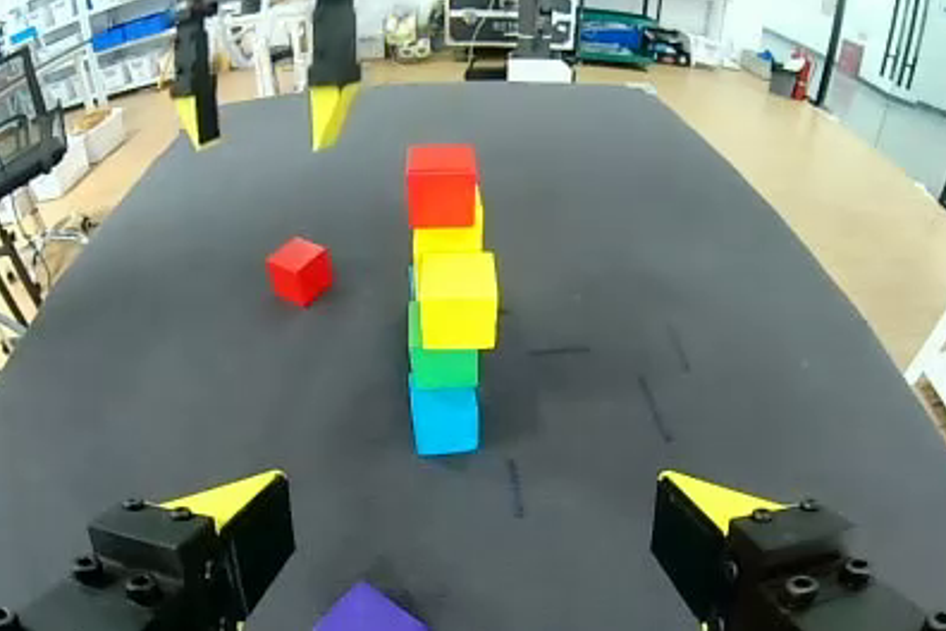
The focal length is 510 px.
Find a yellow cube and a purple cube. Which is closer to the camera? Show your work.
Yellow cube: at (457, 283), depth ≈ 20.1 cm
Purple cube: at (366, 629), depth ≈ 14.9 cm
Comparison: 14.9 < 20.1
Closer to the camera: purple cube
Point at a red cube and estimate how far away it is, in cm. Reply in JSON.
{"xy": [297, 266], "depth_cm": 30.5}
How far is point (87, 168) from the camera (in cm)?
224.6
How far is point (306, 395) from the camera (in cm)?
26.6
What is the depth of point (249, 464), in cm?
22.9
